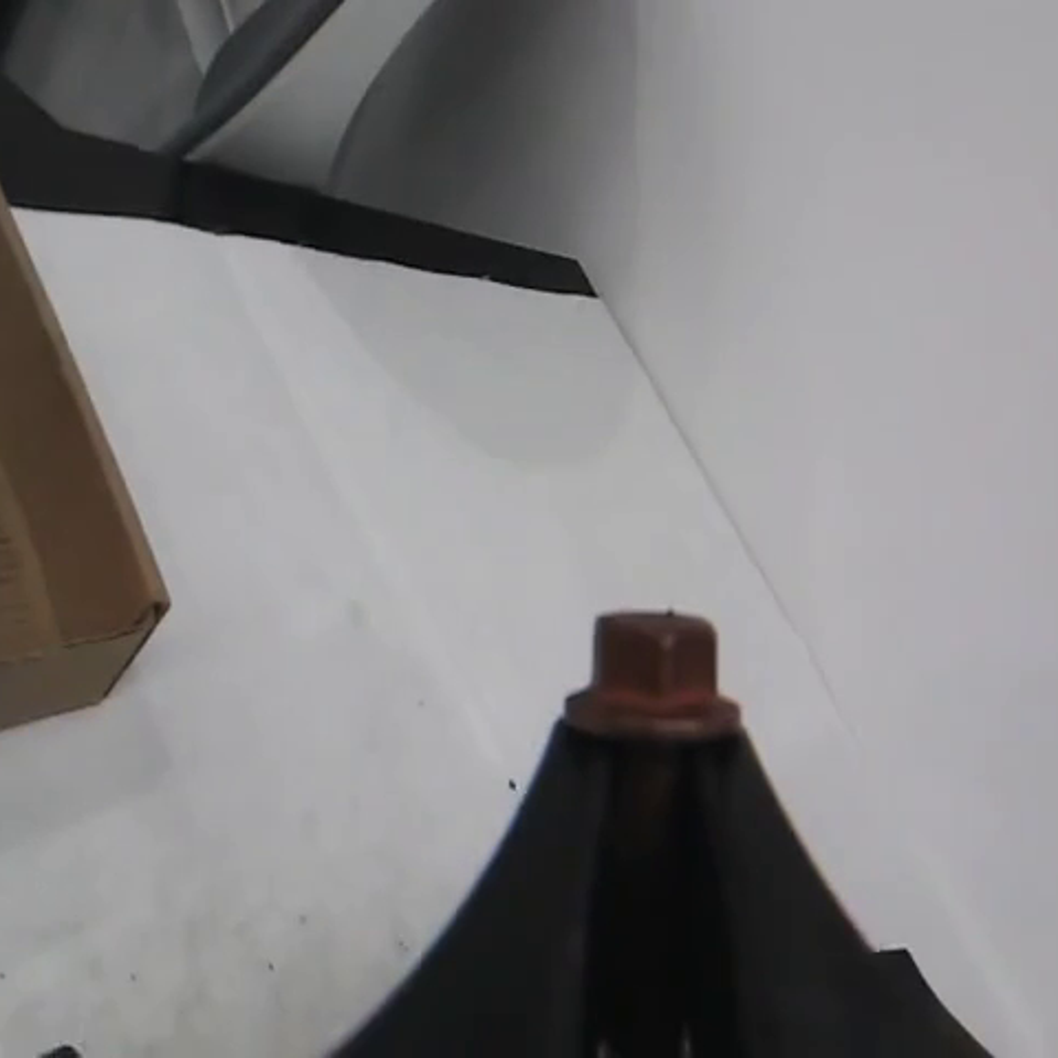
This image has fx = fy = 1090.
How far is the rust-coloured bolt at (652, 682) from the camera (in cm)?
10.5
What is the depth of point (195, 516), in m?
0.355
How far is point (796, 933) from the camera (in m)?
0.078
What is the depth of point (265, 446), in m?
0.400
